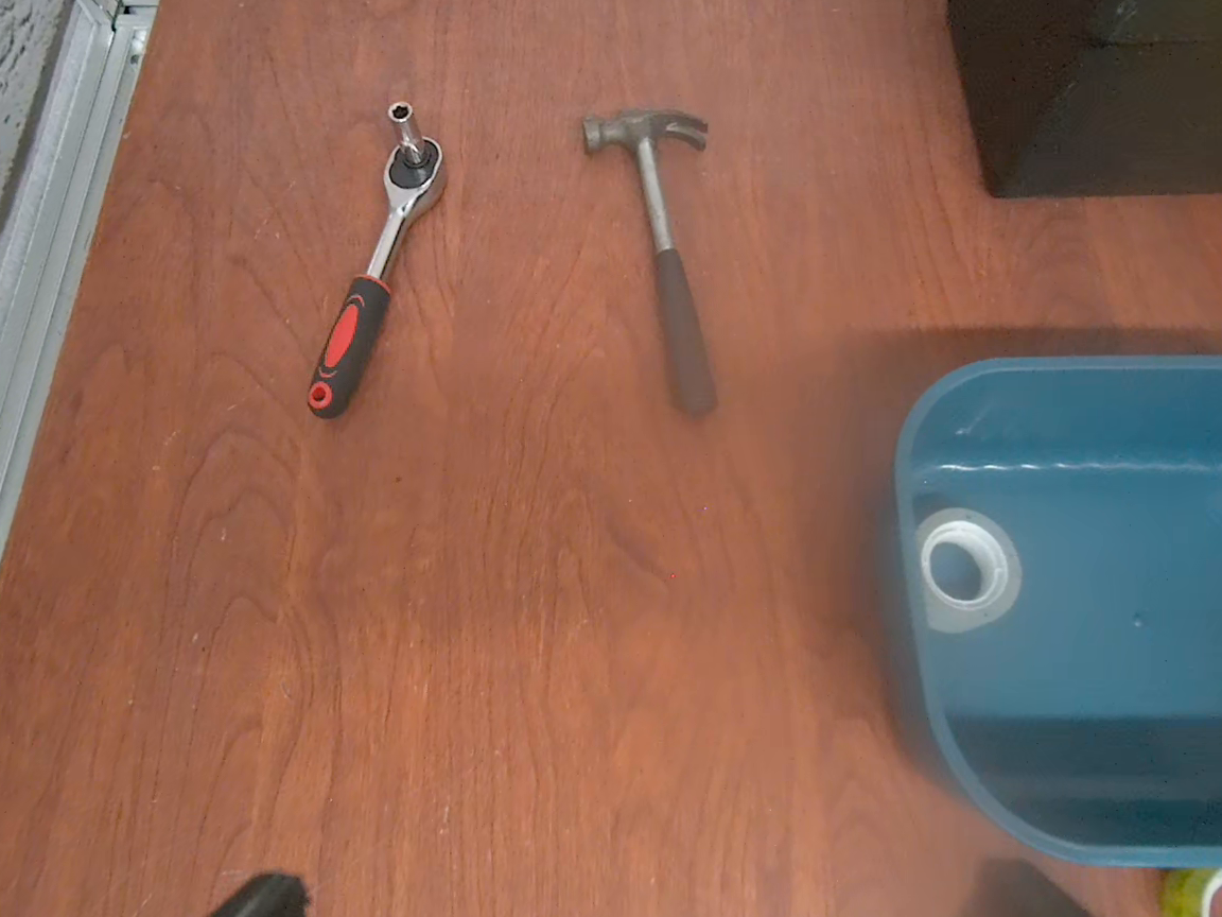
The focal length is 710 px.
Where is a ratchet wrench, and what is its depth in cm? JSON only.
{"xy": [419, 159], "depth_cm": 37.1}
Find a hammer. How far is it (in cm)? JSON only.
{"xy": [631, 128], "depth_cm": 38.1}
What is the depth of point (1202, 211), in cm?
38.1
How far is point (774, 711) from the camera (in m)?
0.296
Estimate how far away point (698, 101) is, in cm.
40.7
